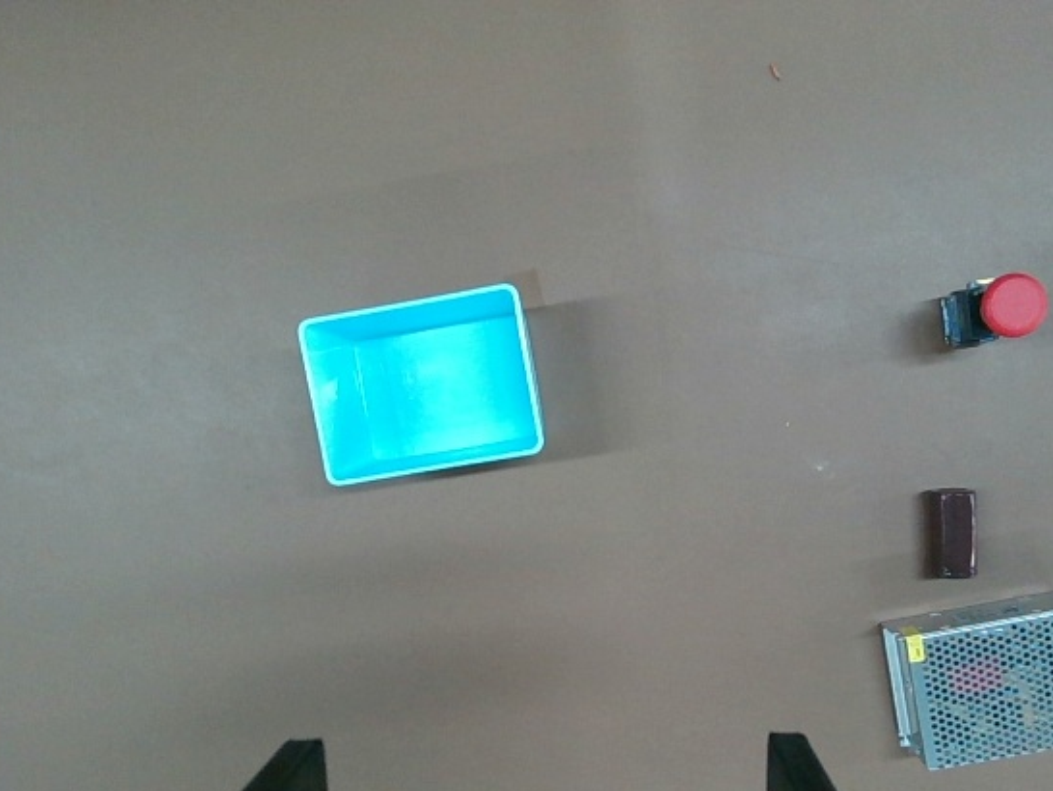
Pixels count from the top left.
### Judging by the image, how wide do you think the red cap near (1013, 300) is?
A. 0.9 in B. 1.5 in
B

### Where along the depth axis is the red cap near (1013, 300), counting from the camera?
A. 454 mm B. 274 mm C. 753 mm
A

